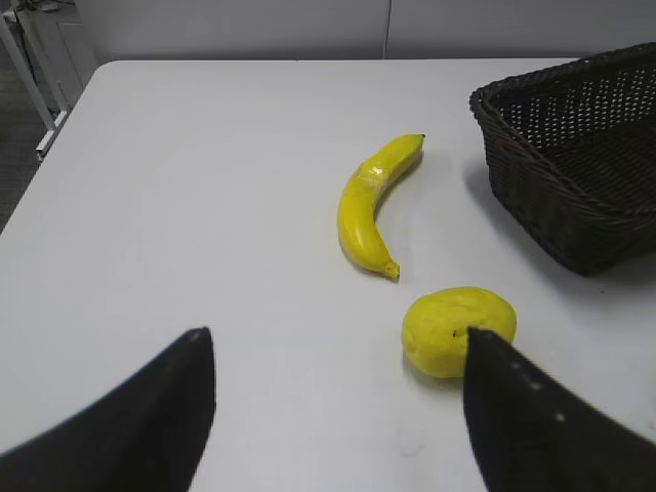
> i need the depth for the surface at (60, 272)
18 in.
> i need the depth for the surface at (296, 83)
26 in.
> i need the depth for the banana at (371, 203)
19 in.
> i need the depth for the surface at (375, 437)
14 in.
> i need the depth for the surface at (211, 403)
5 in.
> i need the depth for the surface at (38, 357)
16 in.
